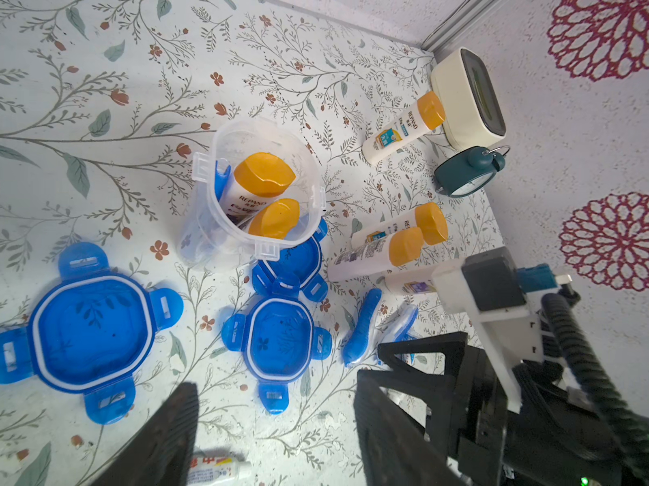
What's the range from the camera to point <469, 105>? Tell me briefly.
Point <469, 105> sits 60.6 centimeters from the camera.
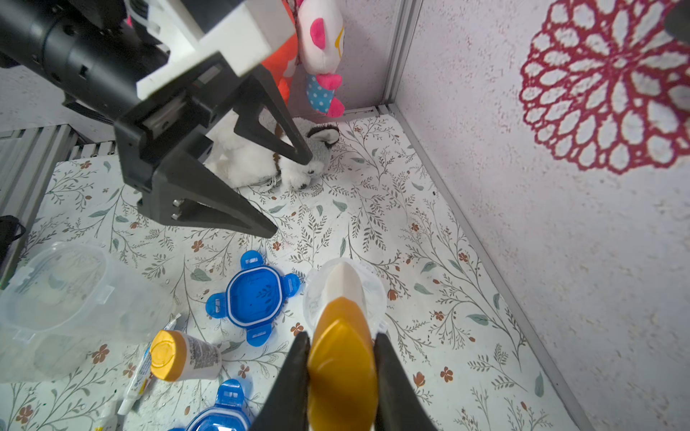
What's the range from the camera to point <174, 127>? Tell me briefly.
Point <174, 127> sits 14.4 centimeters from the camera.
